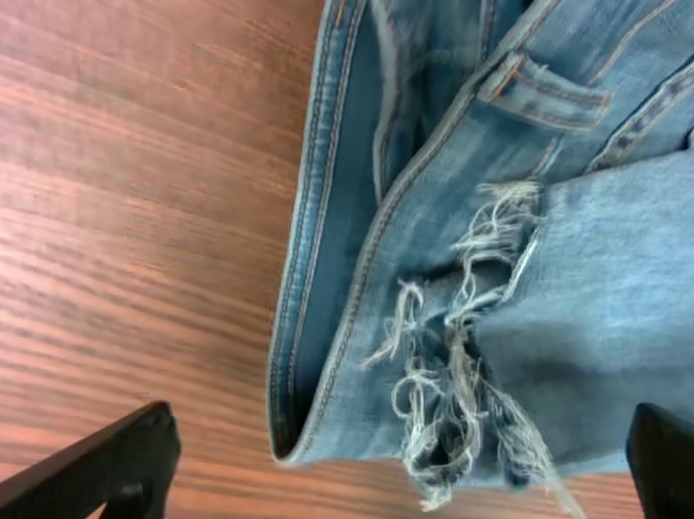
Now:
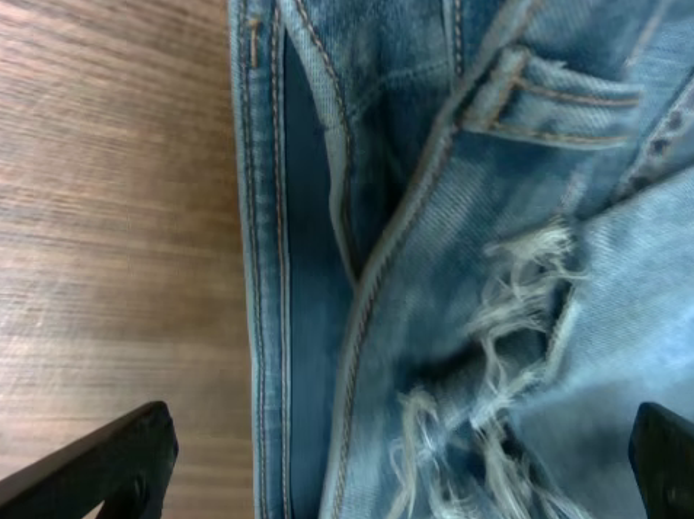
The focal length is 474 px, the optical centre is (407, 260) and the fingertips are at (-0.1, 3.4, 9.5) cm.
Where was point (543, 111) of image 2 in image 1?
[530, 95]
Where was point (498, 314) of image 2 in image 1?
[479, 243]
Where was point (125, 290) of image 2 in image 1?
[213, 174]
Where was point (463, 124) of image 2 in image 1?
[477, 94]
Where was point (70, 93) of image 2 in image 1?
[206, 21]
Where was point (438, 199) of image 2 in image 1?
[452, 143]
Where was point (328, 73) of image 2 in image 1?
[394, 43]
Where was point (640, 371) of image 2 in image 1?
[581, 319]
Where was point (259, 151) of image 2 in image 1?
[327, 90]
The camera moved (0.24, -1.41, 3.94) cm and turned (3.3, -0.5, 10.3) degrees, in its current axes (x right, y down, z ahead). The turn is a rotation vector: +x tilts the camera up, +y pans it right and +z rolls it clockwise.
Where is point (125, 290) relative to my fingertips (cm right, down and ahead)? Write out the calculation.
Match in image 1: (213, 174)
Lens distortion: small
With the camera's turn undone = (213, 174) rotated by (-3.3, 0.5, -10.3) degrees = (209, 237)
Shift in x = 209 - 125 = 84 px
Pixels from centre = 209 - 407 = -198 px
Depth = (focal length · move right - pixels from centre · move ahead) / shift = (474 · 0.24 - (-198) · 3.94) / 84 = (113.76 - (-780.12)) / 84 = 893.88 / 84 = 10.6 cm
Right of the camera = (x - centre x) · depth / focal length = (125 - 407) · 10.6 / 474 = -6.3 cm
Down from the camera = (y - centre y) · depth / focal length = (290 - 260) · 10.6 / 474 = 0.7 cm
From the fingertips = (right, down, depth) - fingertips = (-6.3, 0.7, 10.6) - (-0.1, 3.4, 9.5) = (-6.2, -2.7, 1.1) cm
Between the fingers? no
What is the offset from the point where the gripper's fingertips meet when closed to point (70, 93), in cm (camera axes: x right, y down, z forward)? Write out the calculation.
Match in image 1: (206, 21)
Lens distortion: small
With the camera's turn undone = (206, 21) rotated by (-3.3, 0.5, -10.3) degrees = (180, 93)
Shift in x = 180 - 70 = 110 px
Pixels from centre = 180 - 407 = -227 px
Depth = (focal length · move right - pixels from centre · move ahead) / shift = (474 · 0.24 - (-227) · 3.94) / 110 = (113.76 - (-894.38)) / 110 = 1008.14 / 110 = 9.2 cm
Right of the camera = (x - centre x) · depth / focal length = (70 - 407) · 9.2 / 474 = -6.5 cm
Down from the camera = (y - centre y) · depth / focal length = (93 - 260) · 9.2 / 474 = -3.2 cm
From the fingertips = (right, down, depth) - fingertips = (-6.5, -3.2, 9.2) - (-0.1, 3.4, 9.5) = (-6.4, -6.6, -0.3) cm
Between the fingers? no
